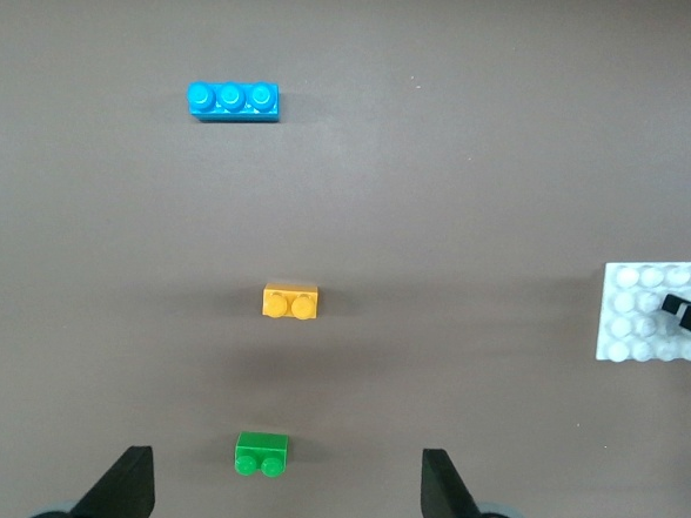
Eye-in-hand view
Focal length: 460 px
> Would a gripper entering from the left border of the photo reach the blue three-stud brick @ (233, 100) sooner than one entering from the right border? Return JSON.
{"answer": "yes"}
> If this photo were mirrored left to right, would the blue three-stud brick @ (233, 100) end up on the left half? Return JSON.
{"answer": "no"}
